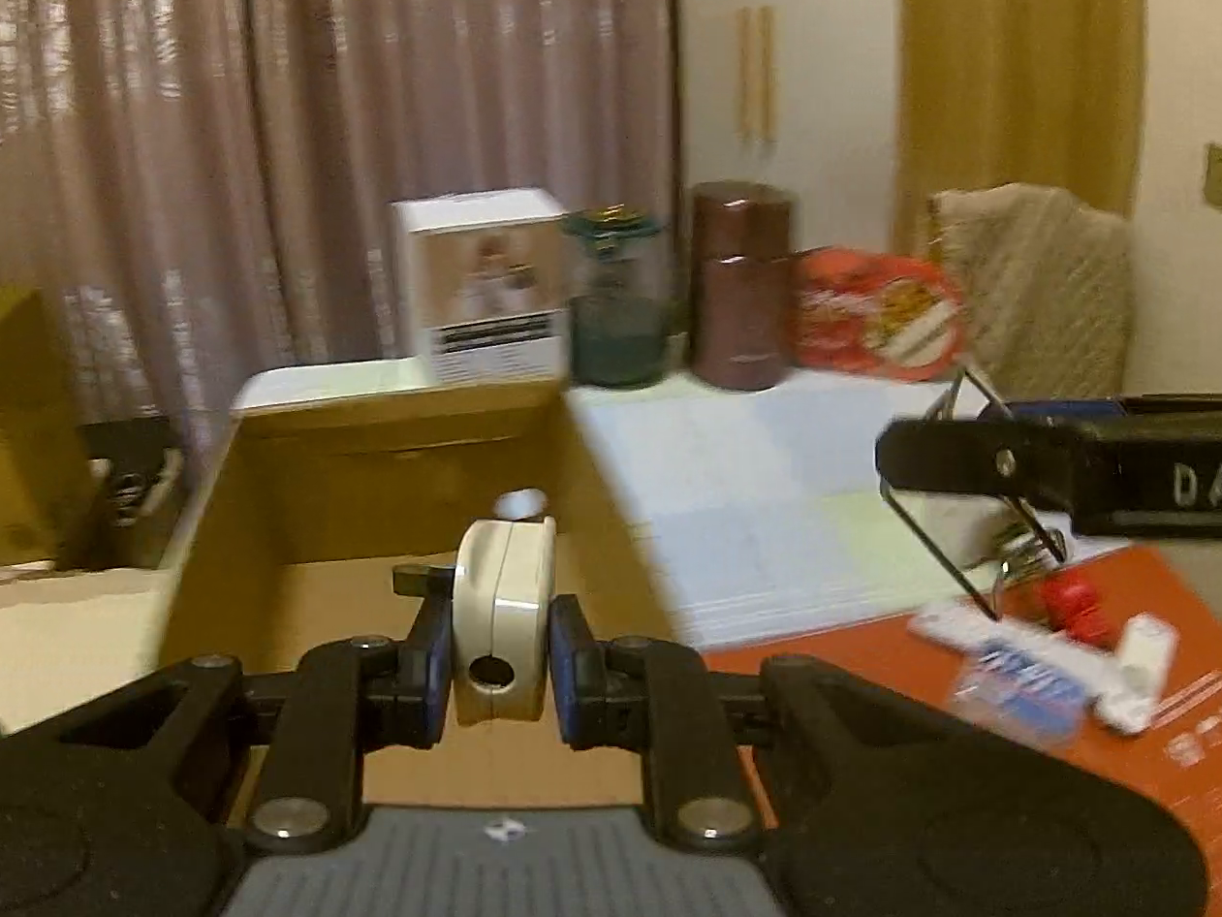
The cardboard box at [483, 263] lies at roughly 24 inches from the camera.
